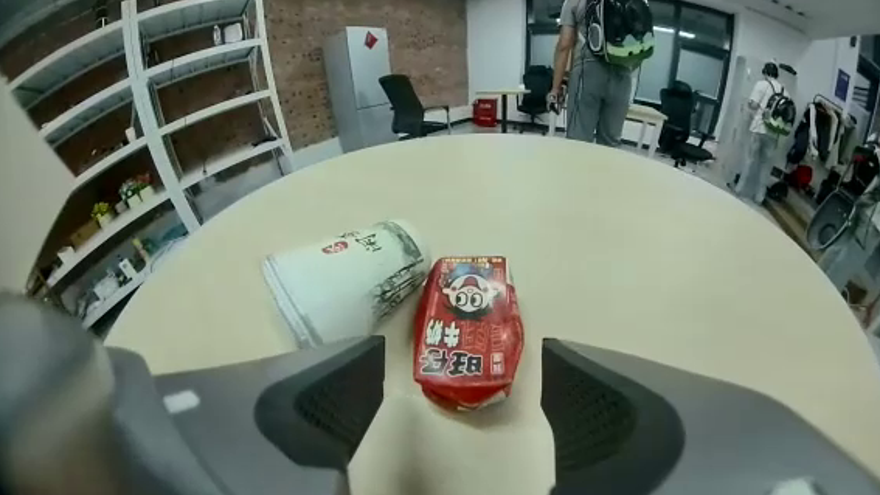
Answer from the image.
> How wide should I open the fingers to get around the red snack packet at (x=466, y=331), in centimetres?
6.1 cm
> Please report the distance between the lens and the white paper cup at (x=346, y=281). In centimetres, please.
12.4 cm
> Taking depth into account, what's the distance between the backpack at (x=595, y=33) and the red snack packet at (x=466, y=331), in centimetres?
157.1 cm
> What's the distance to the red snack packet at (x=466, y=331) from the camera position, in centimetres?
12.3 cm
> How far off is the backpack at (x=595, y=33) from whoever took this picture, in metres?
0.970 m
